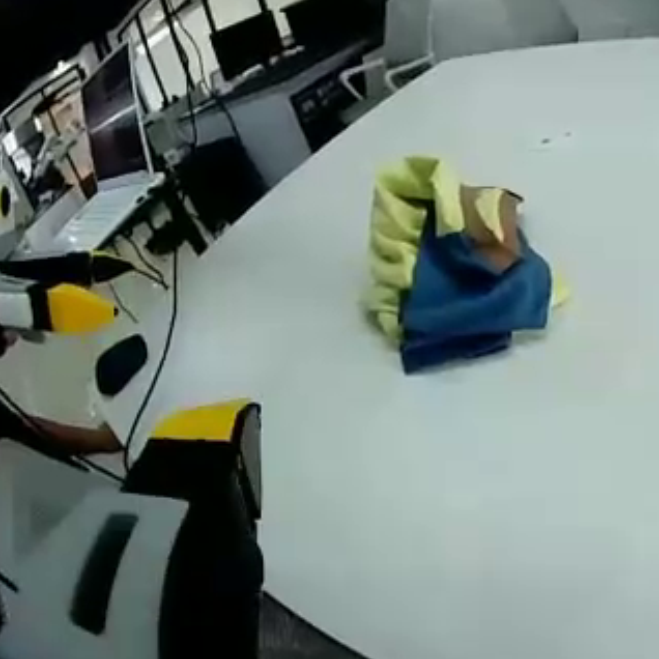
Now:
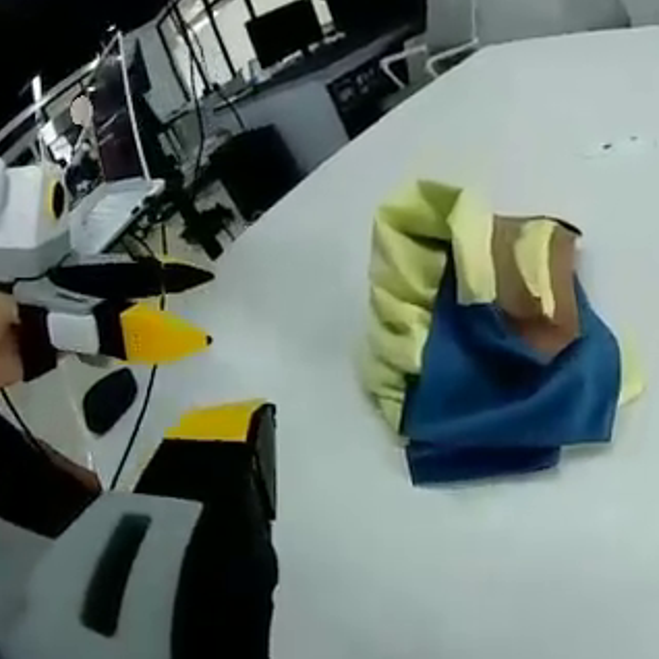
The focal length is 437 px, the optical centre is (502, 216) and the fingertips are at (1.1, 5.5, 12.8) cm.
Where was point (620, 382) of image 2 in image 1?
[551, 289]
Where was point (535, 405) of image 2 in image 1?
[492, 299]
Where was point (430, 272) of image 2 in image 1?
[416, 221]
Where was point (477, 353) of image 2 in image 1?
[451, 269]
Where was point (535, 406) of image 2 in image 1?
[492, 300]
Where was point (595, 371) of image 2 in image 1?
[533, 281]
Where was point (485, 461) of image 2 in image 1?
[460, 345]
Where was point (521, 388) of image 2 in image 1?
[482, 289]
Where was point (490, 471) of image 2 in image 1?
[463, 354]
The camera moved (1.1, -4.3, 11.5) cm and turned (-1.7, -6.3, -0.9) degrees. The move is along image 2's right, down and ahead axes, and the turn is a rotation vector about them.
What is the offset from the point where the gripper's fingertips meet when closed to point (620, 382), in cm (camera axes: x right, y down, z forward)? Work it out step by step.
Match in image 1: (551, 289)
Lens distortion: too large to triangulate
Depth by eye ~ 22.2 cm
Right of the camera ~ 6.5 cm
Down from the camera ~ 9.1 cm
From the fingertips = (right, down, depth) - fingertips = (6.5, 9.1, 22.2) - (1.1, 5.5, 12.8) = (5.4, 3.6, 9.4) cm
Would closing now pinch that exact spot? no
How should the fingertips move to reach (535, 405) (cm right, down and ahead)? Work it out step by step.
Match in image 1: (492, 299)
Lens distortion: too large to triangulate
Depth by eye ~ 20.5 cm
Right of the camera ~ 1.6 cm
Down from the camera ~ 9.5 cm
From the fingertips = (right, down, depth) - fingertips = (1.6, 9.5, 20.5) - (1.1, 5.5, 12.8) = (0.5, 4.0, 7.7) cm
Would closing now pinch that exact spot? no
